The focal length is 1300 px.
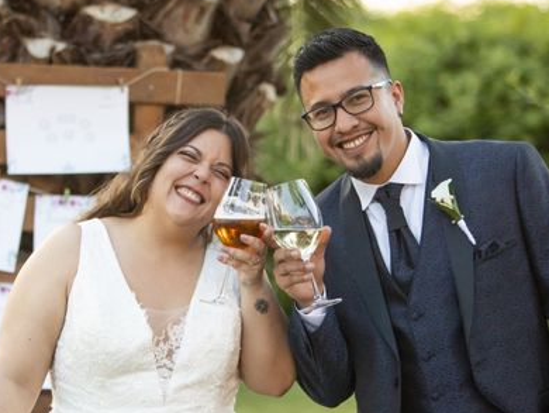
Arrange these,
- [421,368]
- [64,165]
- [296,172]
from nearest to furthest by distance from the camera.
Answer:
[421,368] < [64,165] < [296,172]

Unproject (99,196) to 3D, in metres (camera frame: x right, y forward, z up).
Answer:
(-0.50, 3.67, 0.03)

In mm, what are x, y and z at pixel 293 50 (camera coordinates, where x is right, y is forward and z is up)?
(114, 7909, 945)

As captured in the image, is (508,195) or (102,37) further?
(102,37)

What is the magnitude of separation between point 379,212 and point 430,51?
11.8 m

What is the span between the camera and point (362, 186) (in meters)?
3.33

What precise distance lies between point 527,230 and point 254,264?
2.21ft

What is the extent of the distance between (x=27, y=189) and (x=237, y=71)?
945 mm

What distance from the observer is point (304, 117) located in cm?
320

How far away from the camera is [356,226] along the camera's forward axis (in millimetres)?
3291

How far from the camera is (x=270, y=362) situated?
3.32m

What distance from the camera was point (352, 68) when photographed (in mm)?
3217

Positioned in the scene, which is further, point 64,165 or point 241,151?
point 64,165

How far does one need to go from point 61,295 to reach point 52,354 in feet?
0.52

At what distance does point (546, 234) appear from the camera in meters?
3.18

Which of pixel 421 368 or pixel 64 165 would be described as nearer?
pixel 421 368

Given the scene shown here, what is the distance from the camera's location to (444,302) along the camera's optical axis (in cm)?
315

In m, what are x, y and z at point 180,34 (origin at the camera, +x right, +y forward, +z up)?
(-0.33, 4.60, 0.60)

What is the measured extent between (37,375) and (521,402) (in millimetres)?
1199

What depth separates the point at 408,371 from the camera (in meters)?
3.19

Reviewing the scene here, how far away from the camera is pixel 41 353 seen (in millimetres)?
3247

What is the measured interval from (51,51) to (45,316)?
141 centimetres

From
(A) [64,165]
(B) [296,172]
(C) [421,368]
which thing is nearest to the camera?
(C) [421,368]
